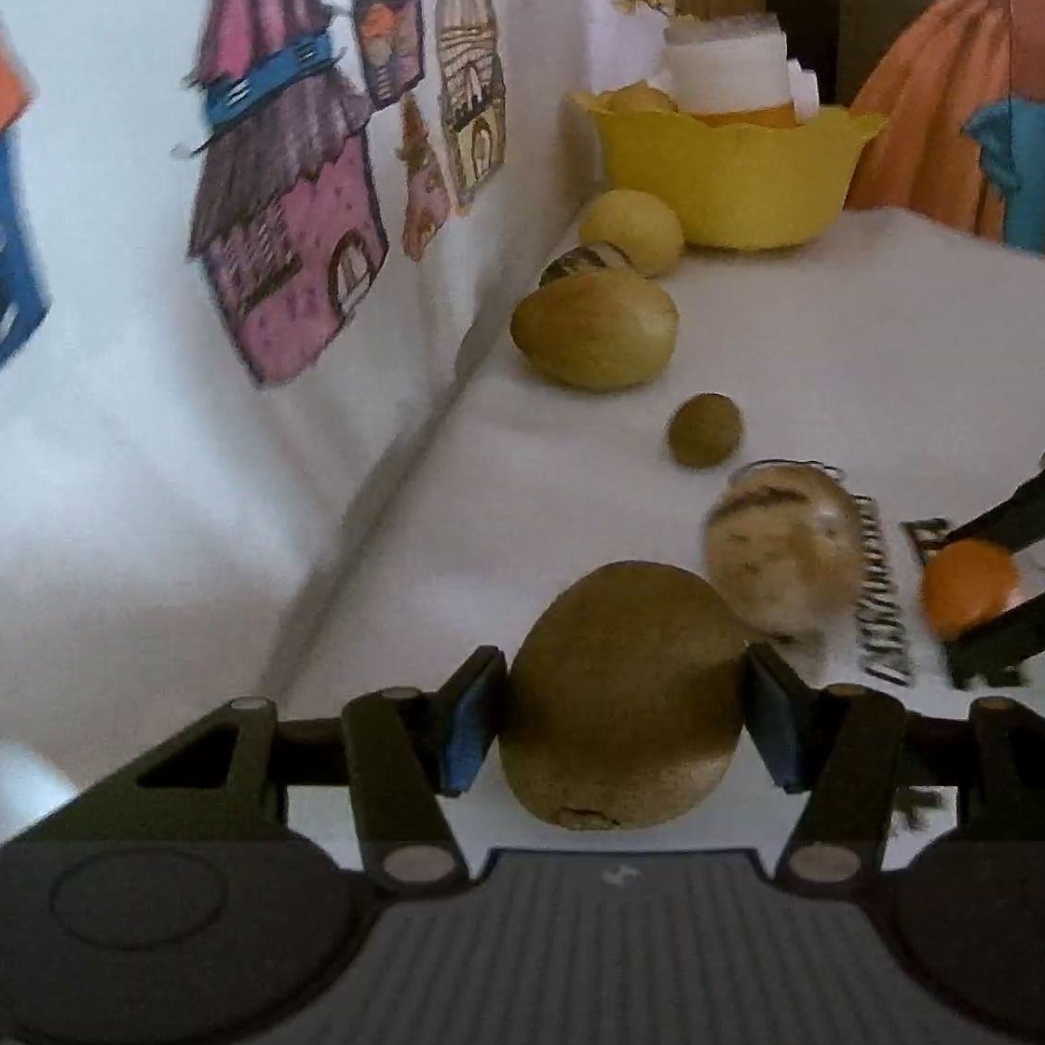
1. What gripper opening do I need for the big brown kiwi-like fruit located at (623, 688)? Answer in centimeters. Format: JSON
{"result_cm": 4.9}
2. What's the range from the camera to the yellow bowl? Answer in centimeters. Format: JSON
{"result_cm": 38.2}
